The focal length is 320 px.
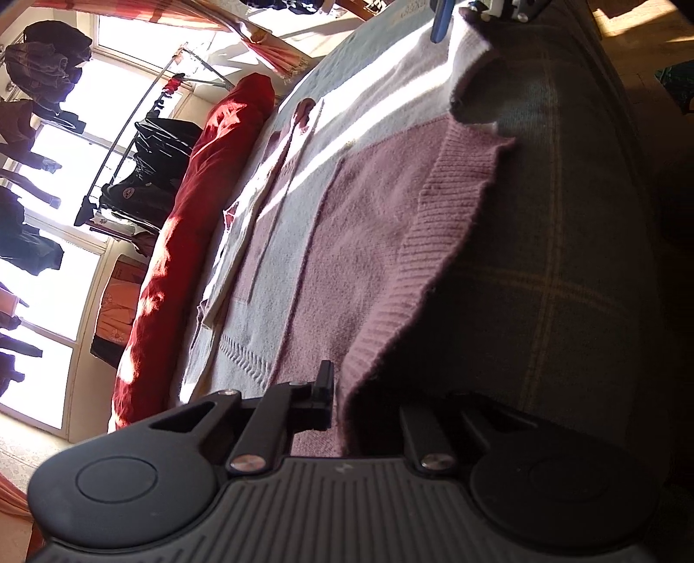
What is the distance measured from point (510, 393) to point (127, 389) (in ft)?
2.830

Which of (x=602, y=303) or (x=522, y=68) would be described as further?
(x=522, y=68)

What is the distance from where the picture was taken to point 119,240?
6.135ft

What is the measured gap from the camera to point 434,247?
5.34 inches

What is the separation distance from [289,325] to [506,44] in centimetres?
26.7

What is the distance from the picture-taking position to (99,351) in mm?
1491

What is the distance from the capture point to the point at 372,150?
0.755 feet

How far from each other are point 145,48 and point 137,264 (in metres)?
2.022

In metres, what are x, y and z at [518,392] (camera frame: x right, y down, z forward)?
(0.065, 0.037, 0.104)

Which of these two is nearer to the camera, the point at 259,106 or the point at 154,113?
the point at 259,106

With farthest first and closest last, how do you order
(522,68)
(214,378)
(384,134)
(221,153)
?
(221,153) > (214,378) > (384,134) > (522,68)

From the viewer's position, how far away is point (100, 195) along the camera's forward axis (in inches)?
52.90

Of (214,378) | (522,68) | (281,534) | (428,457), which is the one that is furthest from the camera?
(214,378)

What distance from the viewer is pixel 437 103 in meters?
0.188

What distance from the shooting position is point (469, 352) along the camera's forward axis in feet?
0.407

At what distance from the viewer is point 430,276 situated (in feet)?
0.421

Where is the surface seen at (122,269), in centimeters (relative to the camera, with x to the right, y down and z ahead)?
(-131.5, -14.0, 160.3)

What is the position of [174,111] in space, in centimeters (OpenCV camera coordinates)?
(-145.8, -155.6, 218.7)

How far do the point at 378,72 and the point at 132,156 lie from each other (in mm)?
2524

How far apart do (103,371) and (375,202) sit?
2.631 metres

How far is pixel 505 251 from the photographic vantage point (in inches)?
4.94

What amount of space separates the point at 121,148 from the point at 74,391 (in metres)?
1.969
